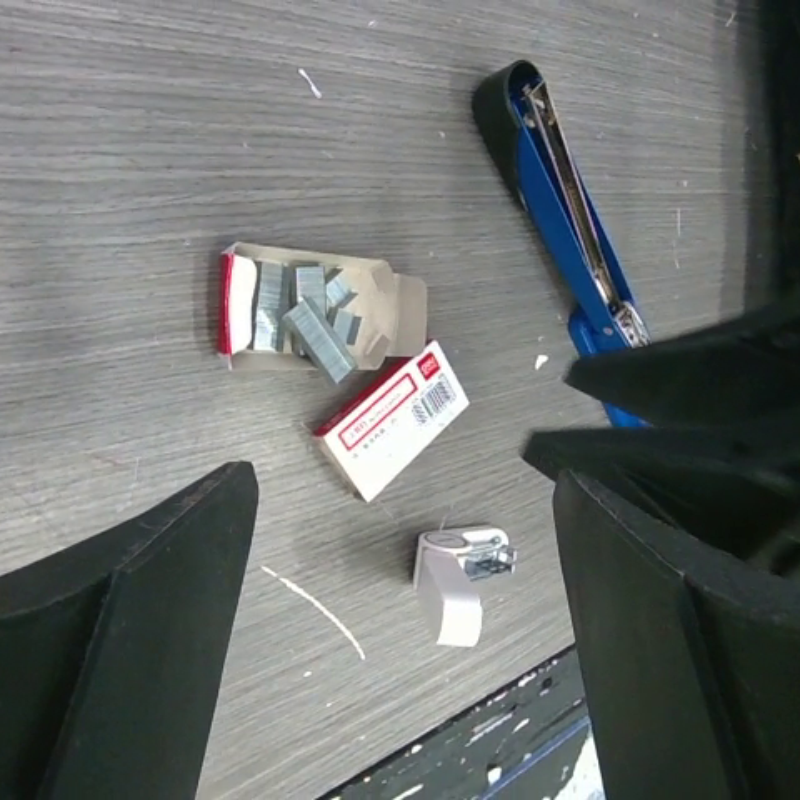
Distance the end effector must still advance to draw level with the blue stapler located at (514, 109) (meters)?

0.198 meters along the approach axis.

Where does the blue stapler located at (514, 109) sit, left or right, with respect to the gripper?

Going by the photo, right.

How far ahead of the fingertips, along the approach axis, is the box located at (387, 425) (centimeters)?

Estimated 8.8 centimeters.

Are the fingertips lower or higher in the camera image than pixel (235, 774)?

The fingertips are higher in the camera image.

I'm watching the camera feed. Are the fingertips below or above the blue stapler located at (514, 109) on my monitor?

In the camera image, the fingertips are below the blue stapler located at (514, 109).

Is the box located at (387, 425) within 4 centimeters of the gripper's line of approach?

no

